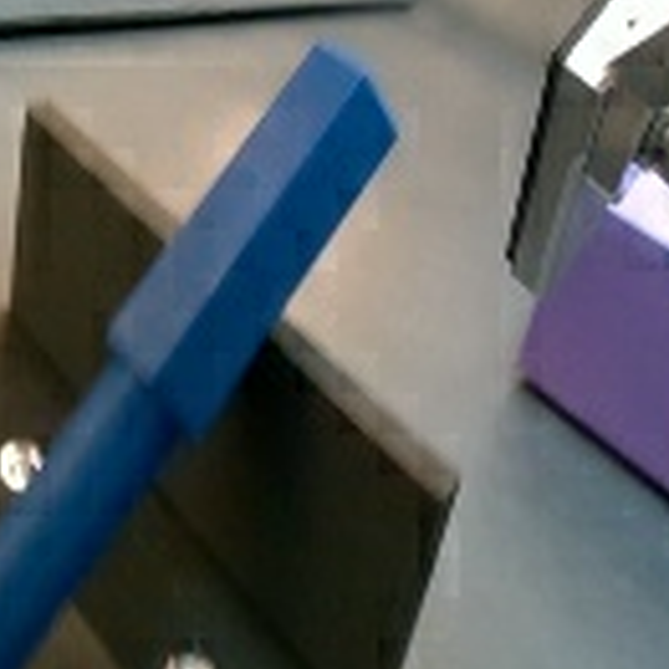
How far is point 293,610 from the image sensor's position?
15.5 centimetres

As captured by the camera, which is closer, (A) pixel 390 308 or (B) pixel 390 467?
(B) pixel 390 467

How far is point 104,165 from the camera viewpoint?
17.3cm

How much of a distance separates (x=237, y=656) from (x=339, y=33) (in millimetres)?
377

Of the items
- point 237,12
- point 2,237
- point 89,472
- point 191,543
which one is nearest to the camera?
point 89,472

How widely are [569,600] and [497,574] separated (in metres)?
0.02

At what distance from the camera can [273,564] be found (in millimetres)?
156

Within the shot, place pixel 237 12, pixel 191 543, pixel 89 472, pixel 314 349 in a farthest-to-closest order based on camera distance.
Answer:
1. pixel 237 12
2. pixel 191 543
3. pixel 314 349
4. pixel 89 472

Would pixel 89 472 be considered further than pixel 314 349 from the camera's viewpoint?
No

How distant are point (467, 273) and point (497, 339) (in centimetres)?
3.5

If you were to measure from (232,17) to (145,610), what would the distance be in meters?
0.34

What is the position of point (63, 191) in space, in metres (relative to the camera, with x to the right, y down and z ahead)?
(-0.061, -0.024, 0.177)

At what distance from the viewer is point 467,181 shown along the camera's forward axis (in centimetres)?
37.0

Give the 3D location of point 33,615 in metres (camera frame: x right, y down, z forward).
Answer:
(-0.046, 0.032, 0.123)

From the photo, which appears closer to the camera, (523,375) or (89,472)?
(89,472)

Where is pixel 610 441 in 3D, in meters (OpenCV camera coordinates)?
(0.083, 0.024, 0.244)

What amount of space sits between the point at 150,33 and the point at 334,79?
276mm

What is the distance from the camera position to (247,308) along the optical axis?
5.21 inches

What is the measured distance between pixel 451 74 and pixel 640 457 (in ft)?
0.95

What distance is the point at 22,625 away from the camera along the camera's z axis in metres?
0.12

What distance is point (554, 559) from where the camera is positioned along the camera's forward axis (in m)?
0.21

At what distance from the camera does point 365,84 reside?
0.14 m

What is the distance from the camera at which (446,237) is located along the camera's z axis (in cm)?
32.2
